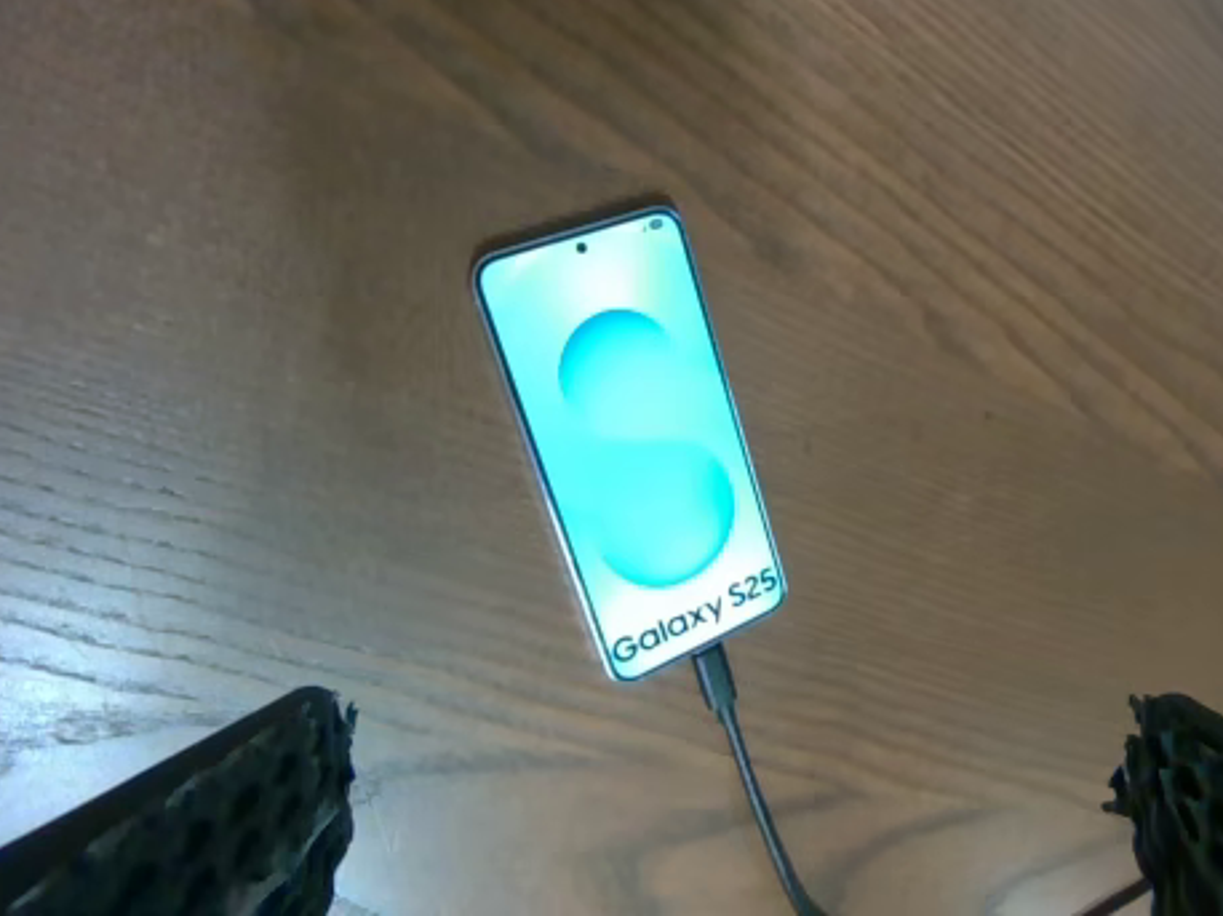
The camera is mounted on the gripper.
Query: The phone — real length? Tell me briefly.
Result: About 14.4 cm.
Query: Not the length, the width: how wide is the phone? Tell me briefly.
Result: I'd put it at 6.9 cm.
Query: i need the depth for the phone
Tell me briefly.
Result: It's 26.7 cm away.
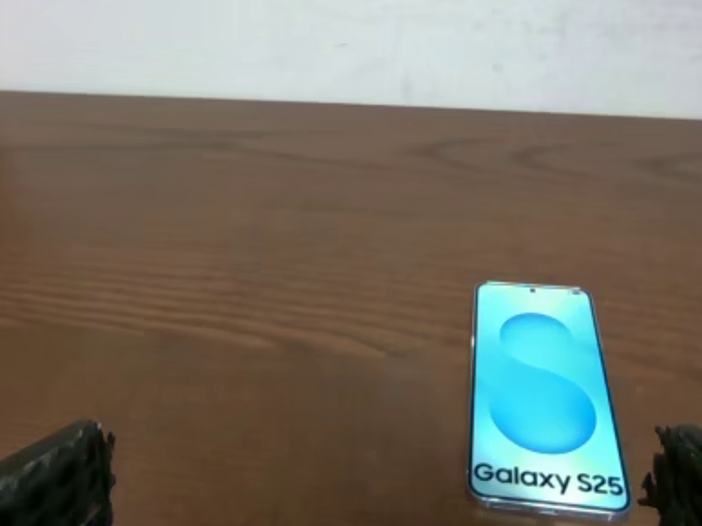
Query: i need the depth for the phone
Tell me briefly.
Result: It's 26.1 cm away.
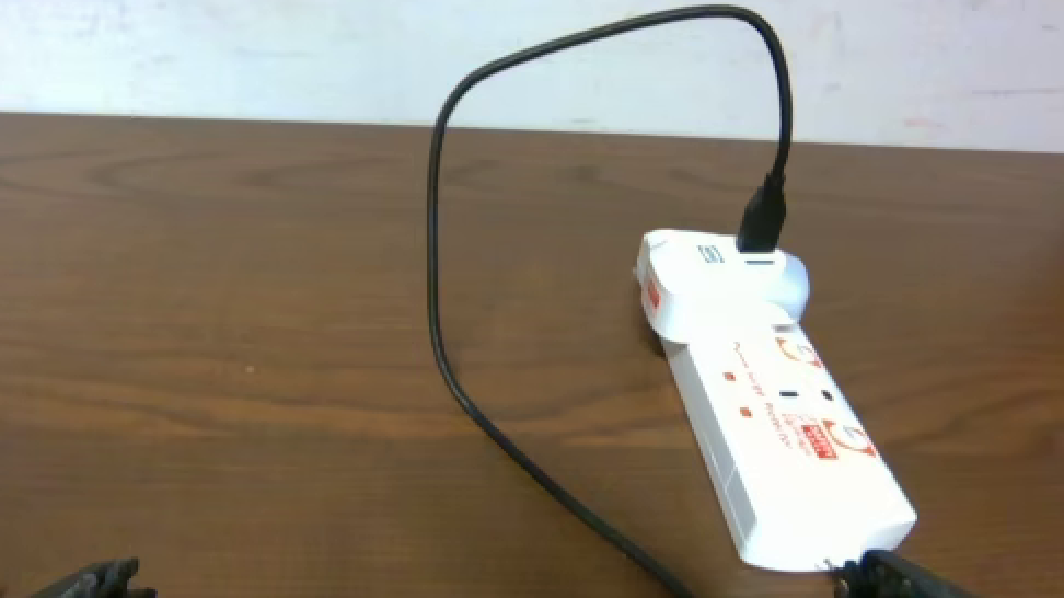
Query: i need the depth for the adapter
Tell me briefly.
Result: It's 23.8 cm away.
